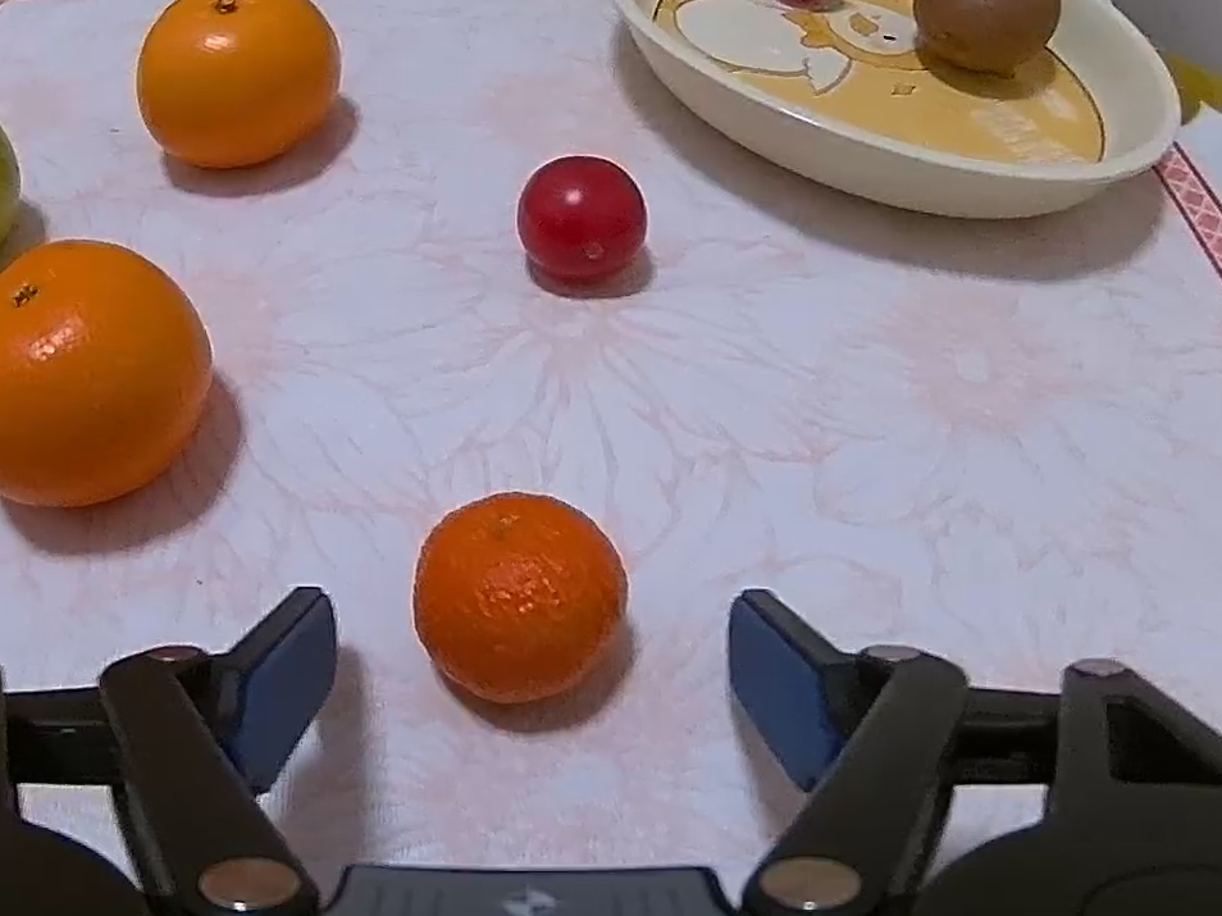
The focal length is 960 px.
Between the red cherry tomato near (579, 208) and the kiwi near (985, 5), the distance is 18cm.
Width-wise, the red cherry tomato near (579, 208) comes in at 3cm.
